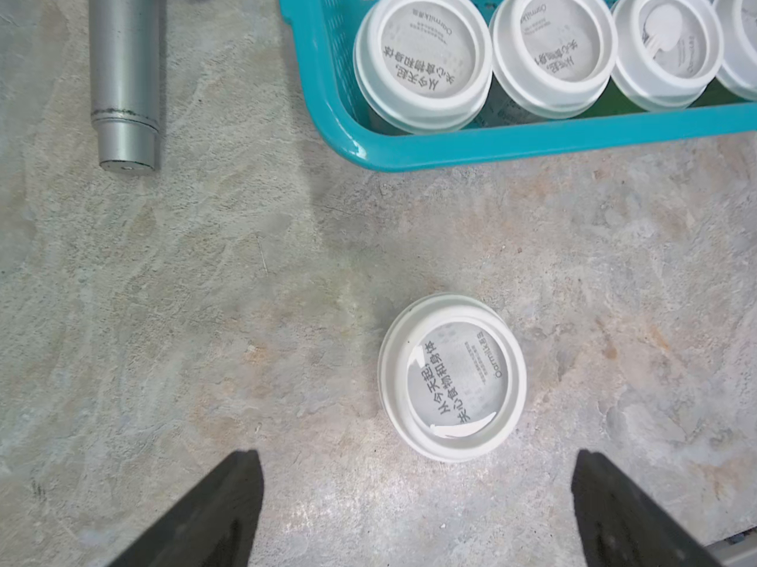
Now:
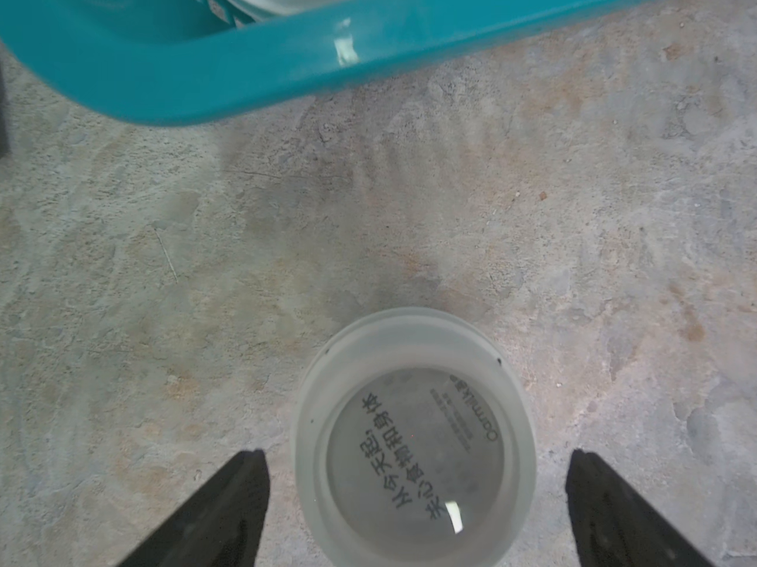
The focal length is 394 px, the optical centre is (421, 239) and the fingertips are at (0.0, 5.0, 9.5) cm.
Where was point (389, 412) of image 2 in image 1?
[439, 354]
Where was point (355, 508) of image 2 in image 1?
[421, 405]
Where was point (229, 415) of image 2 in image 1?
[290, 381]
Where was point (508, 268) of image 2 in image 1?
[495, 295]
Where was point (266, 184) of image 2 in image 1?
[339, 217]
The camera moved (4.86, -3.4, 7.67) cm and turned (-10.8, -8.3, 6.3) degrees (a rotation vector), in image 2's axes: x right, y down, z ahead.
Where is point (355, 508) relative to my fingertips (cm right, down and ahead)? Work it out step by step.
Match in image 1: (421, 405)
Lens distortion: small
Corrected for the turn = (421, 405) rotated by (10.8, 8.3, -6.3) degrees = (490, 321)
Parallax in y = 321 − 508 = -187 px
Pixels from centre = 321 − 239 = 82 px
Depth = (focal length × move down − pixels from centre × move ahead) ÷ parallax = (394 × (-3.4) − 82 × 7.67) ÷ (-187) = (-1339.6 − 628.94) ÷ (-187) = -1968.54 ÷ (-187) = 10.5 cm
Right of the camera ≈ -1.7 cm
Down from the camera ≈ 6.7 cm
From the fingertips = (right, down, depth) − fingertips = (-1.7, 6.7, 10.5) − (0.0, 5.0, 9.5) = (-1.7, 1.7, 1.0) cm
If I closed now, would that point be between the fingertips? no
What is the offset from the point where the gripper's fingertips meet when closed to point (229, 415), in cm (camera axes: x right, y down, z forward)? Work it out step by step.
Match in image 1: (290, 381)
Lens distortion: small
Corrected for the turn = (290, 381) rotated by (10.8, 8.3, -6.3) degrees = (367, 308)
Parallax in x = 367 − 229 = 138 px
Pixels from centre = 367 − 421 = -54 px
Depth = (focal length × move right − pixels from centre × move ahead) ÷ parallax = (394 × 4.86 − (-54) × 7.67) ÷ 138 = (1914.84 − (-414.18)) ÷ 138 = 2329.02 ÷ 138 = 16.9 cm
Right of the camera ≈ -8.1 cm
Down from the camera ≈ 7.0 cm
From the fingertips = (right, down, depth) − fingertips = (-8.1, 7.0, 16.9) − (0.0, 5.0, 9.5) = (-8.1, 2.0, 7.4) cm
If I closed now, would that point be between the fingertips? no
